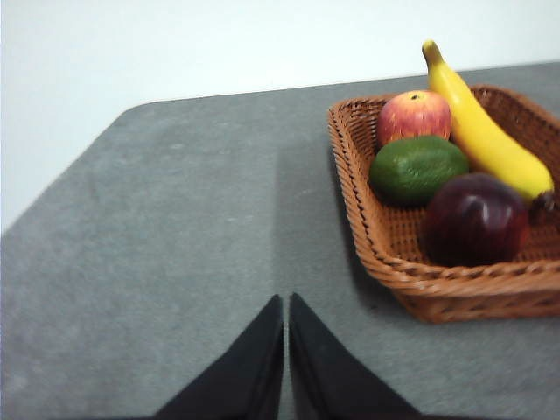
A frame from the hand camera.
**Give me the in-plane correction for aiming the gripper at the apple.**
right: 113 mm / up: 25 mm

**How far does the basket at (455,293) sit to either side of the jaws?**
right: 83 mm

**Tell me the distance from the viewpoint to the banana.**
357 mm

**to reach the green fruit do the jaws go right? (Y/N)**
Y

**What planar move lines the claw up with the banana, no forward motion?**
right: 177 mm / up: 12 mm

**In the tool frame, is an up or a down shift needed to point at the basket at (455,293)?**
down

